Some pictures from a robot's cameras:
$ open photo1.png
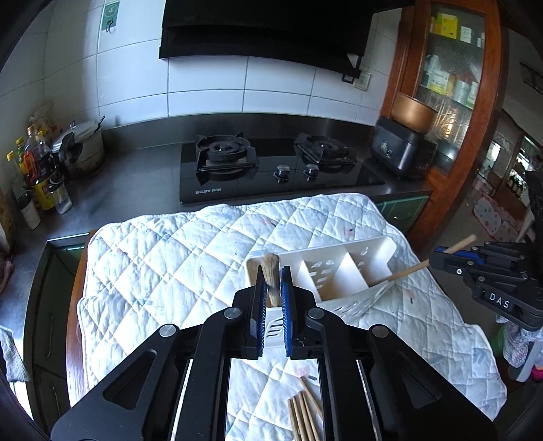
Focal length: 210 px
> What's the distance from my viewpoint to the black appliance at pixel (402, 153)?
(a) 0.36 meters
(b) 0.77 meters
(b) 0.77 meters
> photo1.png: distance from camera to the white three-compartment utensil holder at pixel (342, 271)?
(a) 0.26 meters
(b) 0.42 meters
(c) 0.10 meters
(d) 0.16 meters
(a) 0.26 meters
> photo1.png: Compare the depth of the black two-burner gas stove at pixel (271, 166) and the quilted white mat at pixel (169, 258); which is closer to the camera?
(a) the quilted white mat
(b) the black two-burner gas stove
(a) the quilted white mat
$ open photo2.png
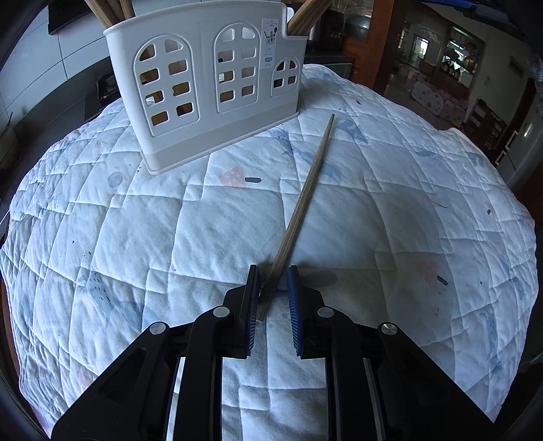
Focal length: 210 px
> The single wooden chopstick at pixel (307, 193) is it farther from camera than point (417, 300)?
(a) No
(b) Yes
(b) Yes
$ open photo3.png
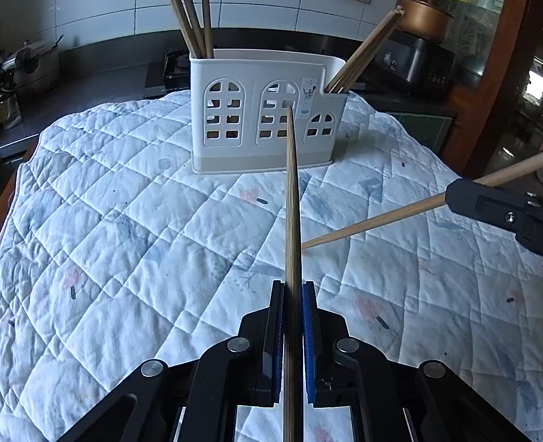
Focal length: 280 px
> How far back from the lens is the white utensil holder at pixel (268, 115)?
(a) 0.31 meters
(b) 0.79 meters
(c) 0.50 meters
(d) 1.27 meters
(a) 0.31 meters
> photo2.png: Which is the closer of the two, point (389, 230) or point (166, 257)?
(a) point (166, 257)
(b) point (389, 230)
(a) point (166, 257)
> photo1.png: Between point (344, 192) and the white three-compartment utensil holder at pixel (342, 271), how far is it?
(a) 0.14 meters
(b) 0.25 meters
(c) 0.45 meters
(c) 0.45 meters
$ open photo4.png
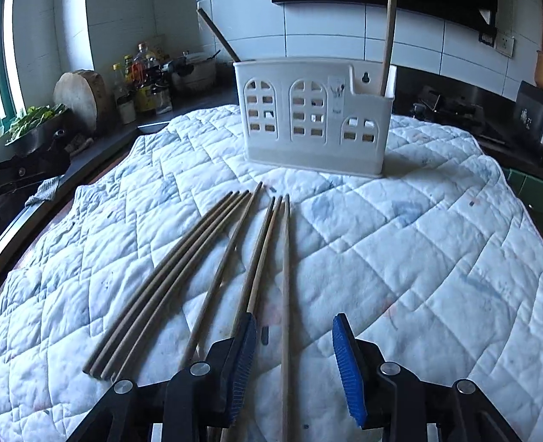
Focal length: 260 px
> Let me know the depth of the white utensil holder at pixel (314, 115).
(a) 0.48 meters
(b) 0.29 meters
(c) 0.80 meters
(b) 0.29 meters
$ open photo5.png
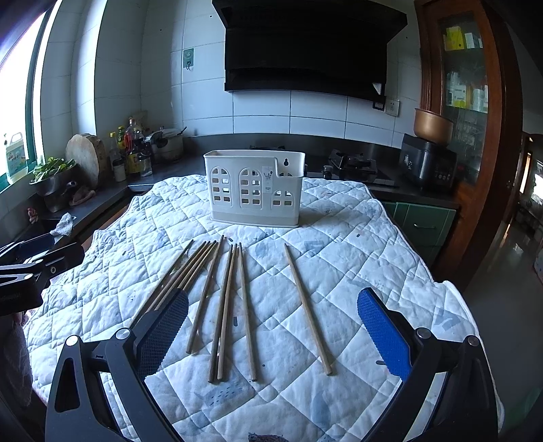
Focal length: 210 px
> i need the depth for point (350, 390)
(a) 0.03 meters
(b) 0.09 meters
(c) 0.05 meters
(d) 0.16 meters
(d) 0.16 meters
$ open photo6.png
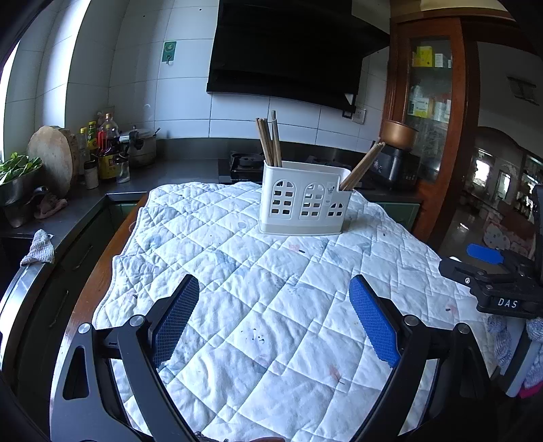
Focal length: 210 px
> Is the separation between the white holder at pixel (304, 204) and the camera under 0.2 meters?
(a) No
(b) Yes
(a) No
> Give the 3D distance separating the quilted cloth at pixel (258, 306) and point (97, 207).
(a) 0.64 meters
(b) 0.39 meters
(a) 0.64 meters
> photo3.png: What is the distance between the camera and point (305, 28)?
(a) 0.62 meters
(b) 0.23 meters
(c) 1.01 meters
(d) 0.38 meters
(c) 1.01 meters
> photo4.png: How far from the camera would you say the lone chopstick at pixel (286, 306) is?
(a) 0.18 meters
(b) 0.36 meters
(a) 0.18 meters
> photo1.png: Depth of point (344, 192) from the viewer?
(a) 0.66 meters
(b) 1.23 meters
(a) 0.66 meters
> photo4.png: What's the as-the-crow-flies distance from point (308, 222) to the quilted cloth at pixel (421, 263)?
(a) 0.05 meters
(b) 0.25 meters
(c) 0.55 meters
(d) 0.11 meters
(d) 0.11 meters
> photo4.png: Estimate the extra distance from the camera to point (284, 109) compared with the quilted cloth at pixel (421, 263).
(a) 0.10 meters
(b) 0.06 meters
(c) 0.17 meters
(a) 0.10 meters
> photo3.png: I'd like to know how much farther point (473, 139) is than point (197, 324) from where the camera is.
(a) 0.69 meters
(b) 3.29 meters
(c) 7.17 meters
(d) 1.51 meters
(a) 0.69 meters
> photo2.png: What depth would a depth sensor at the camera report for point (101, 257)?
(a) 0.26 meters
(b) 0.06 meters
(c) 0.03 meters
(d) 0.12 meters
(d) 0.12 meters
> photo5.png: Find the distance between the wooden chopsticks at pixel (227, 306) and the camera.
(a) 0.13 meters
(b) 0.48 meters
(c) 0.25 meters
(c) 0.25 meters
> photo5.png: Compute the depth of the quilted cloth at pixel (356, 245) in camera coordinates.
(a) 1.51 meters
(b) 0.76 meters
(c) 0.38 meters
(c) 0.38 meters
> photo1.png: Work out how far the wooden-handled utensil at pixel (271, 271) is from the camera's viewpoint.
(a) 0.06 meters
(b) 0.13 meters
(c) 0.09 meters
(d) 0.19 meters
(b) 0.13 meters
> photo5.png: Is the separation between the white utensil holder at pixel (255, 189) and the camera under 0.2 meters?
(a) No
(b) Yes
(a) No
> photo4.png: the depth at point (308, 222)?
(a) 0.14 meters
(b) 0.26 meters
(b) 0.26 meters
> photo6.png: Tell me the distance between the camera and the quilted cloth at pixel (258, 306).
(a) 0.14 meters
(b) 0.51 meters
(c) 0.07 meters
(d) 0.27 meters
(d) 0.27 meters
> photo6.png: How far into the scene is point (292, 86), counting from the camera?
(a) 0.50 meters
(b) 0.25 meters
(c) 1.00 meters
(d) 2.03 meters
(c) 1.00 meters
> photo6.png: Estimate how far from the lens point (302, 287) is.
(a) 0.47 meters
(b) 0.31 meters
(b) 0.31 meters
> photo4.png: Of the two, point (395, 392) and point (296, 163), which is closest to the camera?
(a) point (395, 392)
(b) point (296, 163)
(a) point (395, 392)
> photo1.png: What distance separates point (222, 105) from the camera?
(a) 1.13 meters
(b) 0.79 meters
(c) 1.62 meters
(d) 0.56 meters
(b) 0.79 meters
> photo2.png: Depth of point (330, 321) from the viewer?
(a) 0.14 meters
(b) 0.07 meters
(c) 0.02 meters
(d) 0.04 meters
(b) 0.07 meters
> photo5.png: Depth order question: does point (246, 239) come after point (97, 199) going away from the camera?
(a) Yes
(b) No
(b) No
